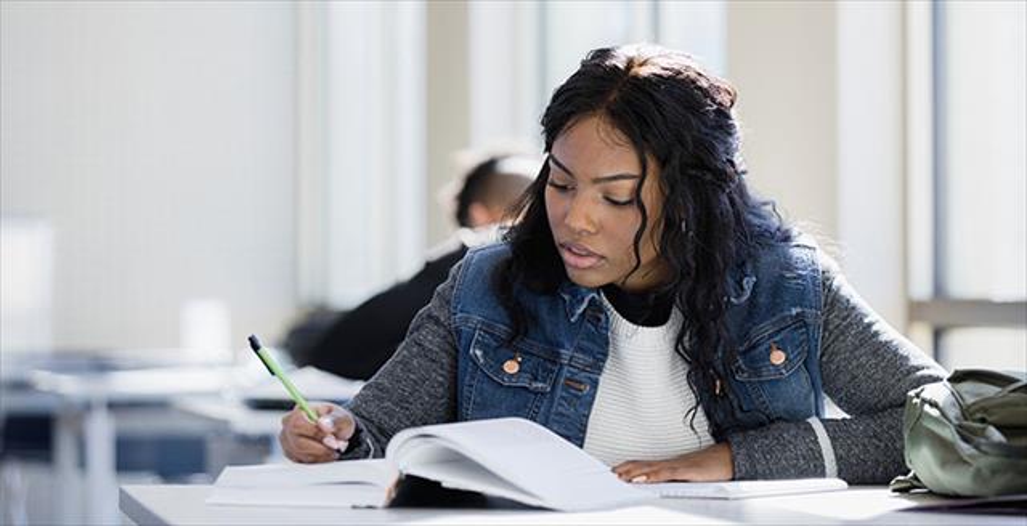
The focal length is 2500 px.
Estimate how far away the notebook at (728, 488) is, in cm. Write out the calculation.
Opposite edges: (651, 492), (848, 486)
Actual size ≈ 18.2 cm
Apparent size = √((848 − 651)² + (492 − 486)²) = 197 px
Depth = focal length × actual size / apparent size = 2500 × 18.2 / 197 = 231.0 cm
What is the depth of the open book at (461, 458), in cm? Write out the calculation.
Opposite edges: (212, 489), (657, 498)
Actual size ≈ 39.4 cm
Apparent size = √((657 − 212)² + (498 − 489)²) = 445 px
Depth = focal length × actual size / apparent size = 2500 × 39.4 / 445 = 221.3 cm
